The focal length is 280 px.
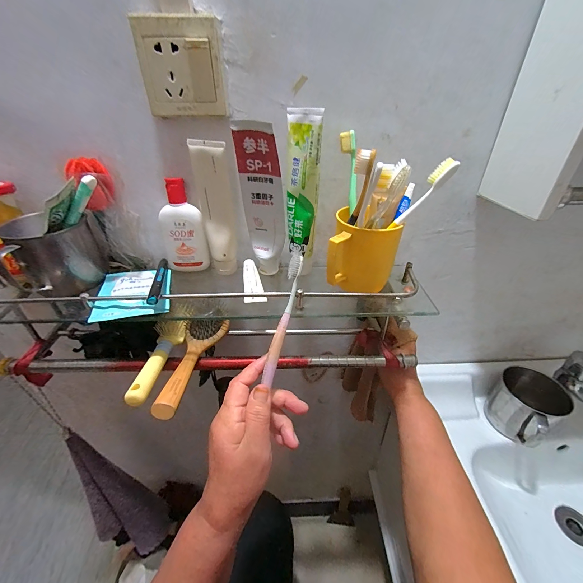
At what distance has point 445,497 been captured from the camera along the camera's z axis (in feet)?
1.03

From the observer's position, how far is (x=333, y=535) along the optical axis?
3.054ft

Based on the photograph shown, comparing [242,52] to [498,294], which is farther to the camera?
[498,294]

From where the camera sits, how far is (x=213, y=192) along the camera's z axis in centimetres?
34.8

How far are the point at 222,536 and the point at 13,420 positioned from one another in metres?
1.78

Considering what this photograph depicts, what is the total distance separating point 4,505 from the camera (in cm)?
109.1

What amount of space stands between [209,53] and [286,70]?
0.09m

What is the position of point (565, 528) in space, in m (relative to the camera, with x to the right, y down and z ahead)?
(0.499, 0.432, 0.503)

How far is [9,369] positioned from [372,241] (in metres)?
0.52

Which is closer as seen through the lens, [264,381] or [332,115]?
[264,381]

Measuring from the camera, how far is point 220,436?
0.27 meters

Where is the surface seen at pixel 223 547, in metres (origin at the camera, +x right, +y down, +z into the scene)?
(-0.065, 0.243, 0.262)

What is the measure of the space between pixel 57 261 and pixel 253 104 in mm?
308

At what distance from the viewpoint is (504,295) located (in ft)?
1.63

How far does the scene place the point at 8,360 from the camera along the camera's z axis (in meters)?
0.38

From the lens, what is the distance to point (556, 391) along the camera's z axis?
47.5cm

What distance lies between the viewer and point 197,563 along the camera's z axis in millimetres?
257

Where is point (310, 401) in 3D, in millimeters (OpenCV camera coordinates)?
(45, 259, 648)

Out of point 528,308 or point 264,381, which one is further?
point 528,308

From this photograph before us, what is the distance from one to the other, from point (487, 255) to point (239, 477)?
47.0 centimetres

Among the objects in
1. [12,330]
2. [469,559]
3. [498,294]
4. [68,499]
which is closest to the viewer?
[469,559]

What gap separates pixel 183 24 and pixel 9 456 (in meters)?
1.84

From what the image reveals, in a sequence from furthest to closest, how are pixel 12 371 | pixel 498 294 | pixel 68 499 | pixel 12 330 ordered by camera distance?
pixel 68 499 → pixel 12 330 → pixel 498 294 → pixel 12 371
